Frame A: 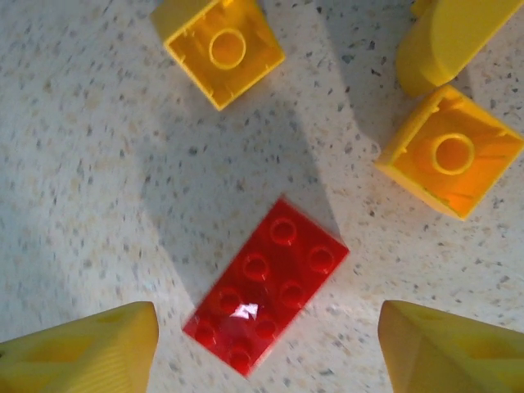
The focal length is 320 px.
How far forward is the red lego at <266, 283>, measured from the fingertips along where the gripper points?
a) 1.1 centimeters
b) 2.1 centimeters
b) 2.1 centimeters

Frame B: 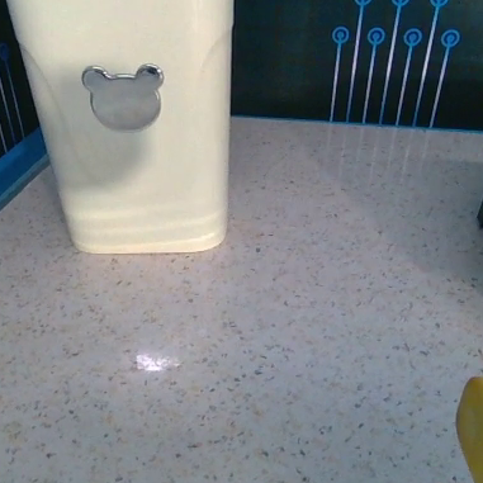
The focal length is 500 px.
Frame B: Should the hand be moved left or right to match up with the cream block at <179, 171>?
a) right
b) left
b) left

